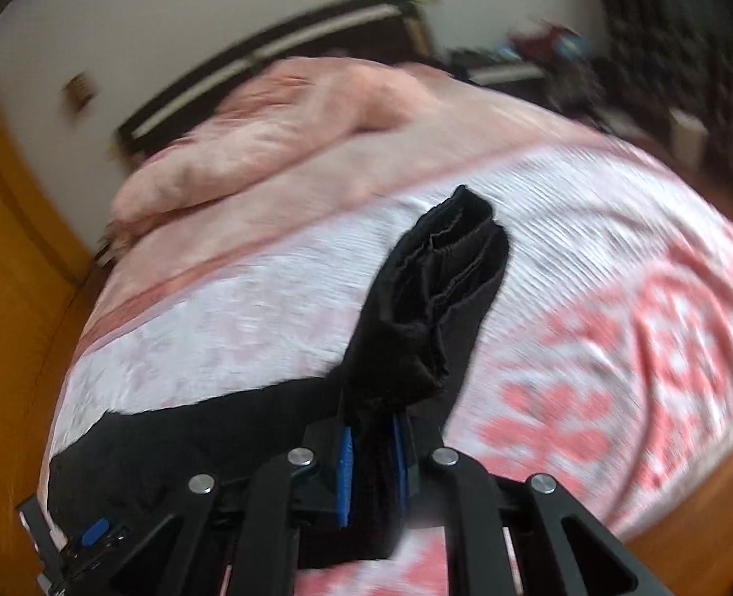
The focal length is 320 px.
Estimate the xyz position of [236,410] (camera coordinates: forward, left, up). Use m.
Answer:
(0.353, 0.160, -0.135)

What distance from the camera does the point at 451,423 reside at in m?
0.276

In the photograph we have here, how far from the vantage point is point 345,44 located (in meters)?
1.358

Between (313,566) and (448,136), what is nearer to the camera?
(313,566)

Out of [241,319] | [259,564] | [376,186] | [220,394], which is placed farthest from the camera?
[376,186]

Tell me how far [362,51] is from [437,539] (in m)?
1.966

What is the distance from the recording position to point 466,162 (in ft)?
1.896

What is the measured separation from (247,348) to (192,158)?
82.2cm

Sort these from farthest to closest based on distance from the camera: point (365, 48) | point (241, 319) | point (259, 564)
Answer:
point (365, 48) > point (241, 319) > point (259, 564)

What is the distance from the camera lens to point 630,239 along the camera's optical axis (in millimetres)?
324

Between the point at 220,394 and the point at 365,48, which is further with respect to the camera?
the point at 365,48

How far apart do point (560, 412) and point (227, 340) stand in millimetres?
448

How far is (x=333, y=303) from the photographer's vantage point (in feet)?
1.422

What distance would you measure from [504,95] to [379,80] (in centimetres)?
43.8

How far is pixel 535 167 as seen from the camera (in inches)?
19.42

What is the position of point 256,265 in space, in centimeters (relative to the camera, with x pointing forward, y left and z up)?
(56.6, 20.2, 6.2)

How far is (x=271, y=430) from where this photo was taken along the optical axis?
316 millimetres

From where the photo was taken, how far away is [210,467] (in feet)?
0.998

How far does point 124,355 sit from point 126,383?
0.101 m

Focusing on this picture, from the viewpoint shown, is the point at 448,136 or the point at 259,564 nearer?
the point at 259,564

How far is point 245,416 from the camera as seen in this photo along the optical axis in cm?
34.2

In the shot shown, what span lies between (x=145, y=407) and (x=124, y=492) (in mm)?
162

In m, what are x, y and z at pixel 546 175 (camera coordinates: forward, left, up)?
(0.468, -0.310, 0.218)
